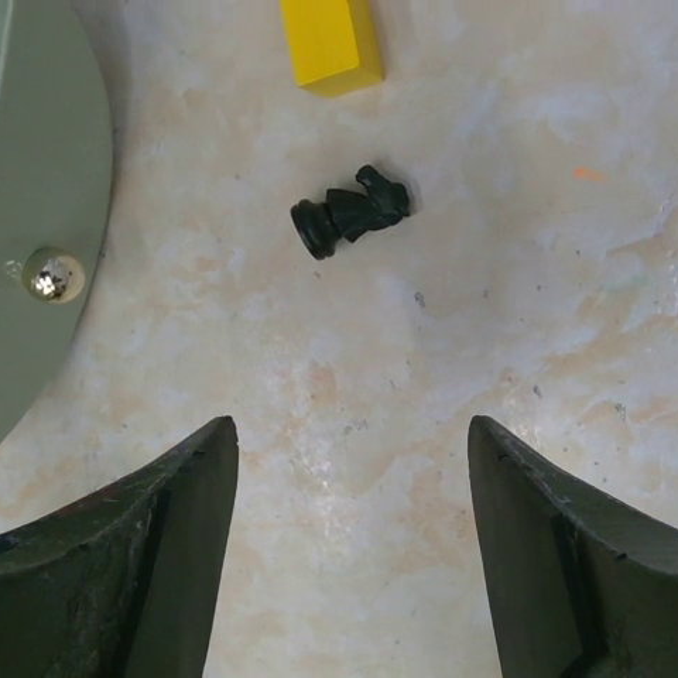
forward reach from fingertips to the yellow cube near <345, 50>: 12.8 centimetres.
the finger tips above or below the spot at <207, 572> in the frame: Above.
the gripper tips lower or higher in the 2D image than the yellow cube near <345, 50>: Lower.
